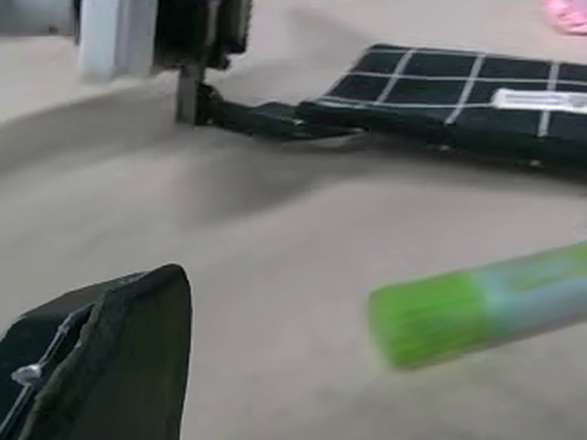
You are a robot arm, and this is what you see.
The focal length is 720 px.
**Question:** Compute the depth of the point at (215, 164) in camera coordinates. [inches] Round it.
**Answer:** 14 inches

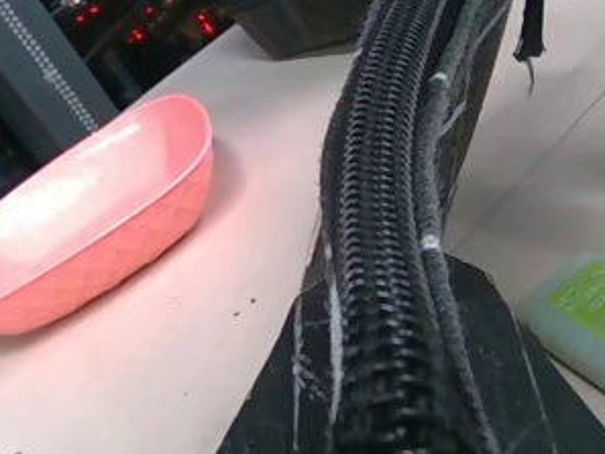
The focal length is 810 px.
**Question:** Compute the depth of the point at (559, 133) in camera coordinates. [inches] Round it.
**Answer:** 10 inches

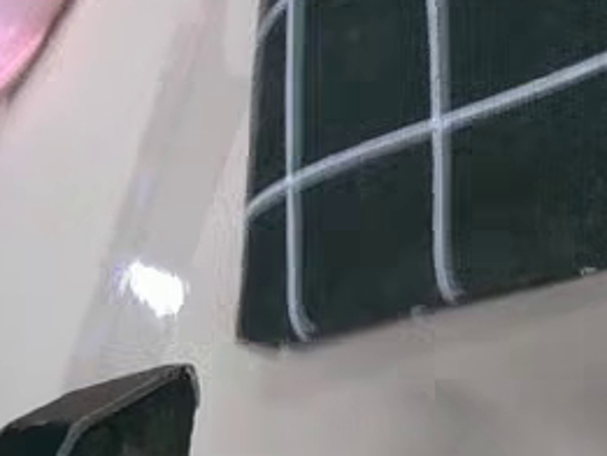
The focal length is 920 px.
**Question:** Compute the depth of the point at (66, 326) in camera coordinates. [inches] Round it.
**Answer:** 11 inches

